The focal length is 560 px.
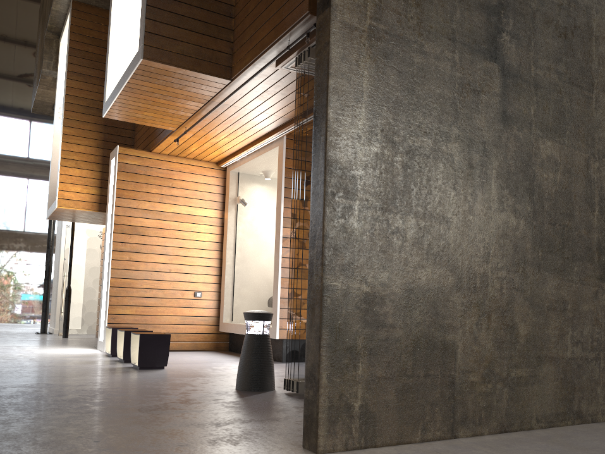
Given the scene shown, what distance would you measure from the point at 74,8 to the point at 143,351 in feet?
21.3

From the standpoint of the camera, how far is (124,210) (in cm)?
844

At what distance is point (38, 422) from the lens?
127 inches

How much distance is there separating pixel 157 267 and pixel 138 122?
233 centimetres

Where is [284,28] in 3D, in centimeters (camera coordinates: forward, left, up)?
(492, 15, 170)

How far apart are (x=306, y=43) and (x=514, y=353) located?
307 cm

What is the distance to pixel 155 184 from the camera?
8.74 m

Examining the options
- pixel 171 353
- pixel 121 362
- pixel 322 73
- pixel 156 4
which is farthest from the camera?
pixel 171 353

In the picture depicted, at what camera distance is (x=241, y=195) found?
9.23 meters

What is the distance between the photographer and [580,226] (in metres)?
3.93

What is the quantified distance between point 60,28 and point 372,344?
32.9 feet

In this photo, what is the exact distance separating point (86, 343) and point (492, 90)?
27.2ft

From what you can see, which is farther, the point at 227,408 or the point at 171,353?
the point at 171,353

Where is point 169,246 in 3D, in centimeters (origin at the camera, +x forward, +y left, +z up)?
(874, 207, -31)

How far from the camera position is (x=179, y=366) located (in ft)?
21.3

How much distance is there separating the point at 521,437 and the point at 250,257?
6333mm

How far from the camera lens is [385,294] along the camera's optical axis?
302cm

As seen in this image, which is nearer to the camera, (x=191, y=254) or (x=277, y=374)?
(x=277, y=374)

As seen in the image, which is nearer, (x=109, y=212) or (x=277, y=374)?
(x=277, y=374)

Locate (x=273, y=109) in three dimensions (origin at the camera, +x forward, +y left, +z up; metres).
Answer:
(6.71, 0.34, 1.39)

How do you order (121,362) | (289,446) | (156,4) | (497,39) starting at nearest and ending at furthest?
(289,446) < (497,39) < (156,4) < (121,362)

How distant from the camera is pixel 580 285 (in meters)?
3.87

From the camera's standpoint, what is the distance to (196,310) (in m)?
8.81
